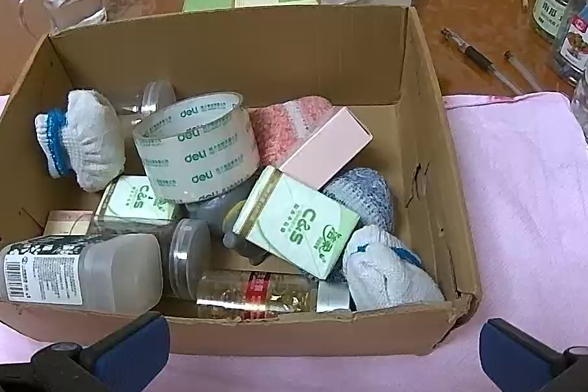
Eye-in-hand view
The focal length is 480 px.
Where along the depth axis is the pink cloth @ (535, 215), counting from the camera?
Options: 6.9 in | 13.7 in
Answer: 13.7 in
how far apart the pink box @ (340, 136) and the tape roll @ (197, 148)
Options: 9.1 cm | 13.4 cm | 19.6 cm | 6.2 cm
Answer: 9.1 cm
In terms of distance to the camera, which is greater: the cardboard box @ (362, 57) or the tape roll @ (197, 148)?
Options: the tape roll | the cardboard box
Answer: the cardboard box
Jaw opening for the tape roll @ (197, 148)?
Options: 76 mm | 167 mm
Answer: 76 mm
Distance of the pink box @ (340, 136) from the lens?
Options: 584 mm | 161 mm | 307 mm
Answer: 307 mm
